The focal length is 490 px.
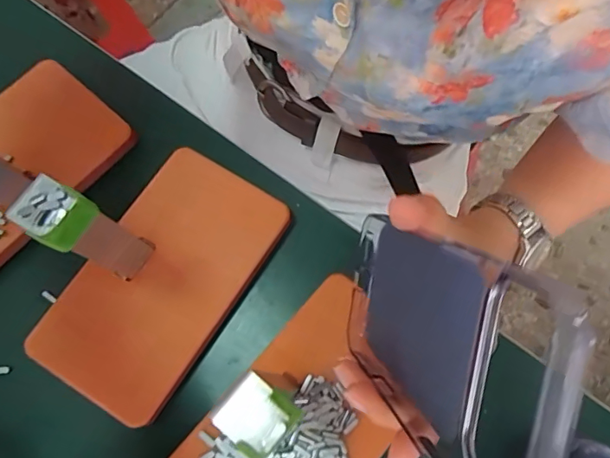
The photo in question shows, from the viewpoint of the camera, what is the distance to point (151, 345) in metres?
0.334

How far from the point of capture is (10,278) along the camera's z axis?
380 millimetres

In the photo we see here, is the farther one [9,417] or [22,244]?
[22,244]

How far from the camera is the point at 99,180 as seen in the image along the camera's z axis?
0.379 metres

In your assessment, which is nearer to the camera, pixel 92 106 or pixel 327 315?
pixel 327 315

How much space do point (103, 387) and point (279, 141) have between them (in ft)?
0.883

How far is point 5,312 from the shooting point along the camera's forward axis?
14.57 inches

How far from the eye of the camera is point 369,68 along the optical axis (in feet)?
0.856

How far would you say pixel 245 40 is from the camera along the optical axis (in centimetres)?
43.7

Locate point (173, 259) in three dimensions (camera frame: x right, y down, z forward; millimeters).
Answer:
(-88, 21, 350)

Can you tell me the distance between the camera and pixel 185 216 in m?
0.359

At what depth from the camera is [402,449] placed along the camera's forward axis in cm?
20.1

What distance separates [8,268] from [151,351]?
0.433ft

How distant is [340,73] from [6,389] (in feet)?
0.982

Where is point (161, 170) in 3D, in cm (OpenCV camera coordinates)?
(-10.1, -4.2, 37.0)

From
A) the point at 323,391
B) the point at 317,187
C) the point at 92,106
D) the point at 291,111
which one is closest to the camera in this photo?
the point at 323,391

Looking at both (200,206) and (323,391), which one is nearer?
(323,391)

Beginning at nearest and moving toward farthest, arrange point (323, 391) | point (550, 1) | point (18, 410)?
point (550, 1), point (323, 391), point (18, 410)

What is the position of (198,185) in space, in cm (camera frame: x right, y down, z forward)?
(-7.4, -3.1, 36.4)

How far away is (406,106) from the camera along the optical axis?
26.8 cm

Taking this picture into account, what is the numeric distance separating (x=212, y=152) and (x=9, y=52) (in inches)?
9.07

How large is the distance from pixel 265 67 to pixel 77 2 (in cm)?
110.1

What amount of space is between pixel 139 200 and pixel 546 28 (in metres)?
0.278
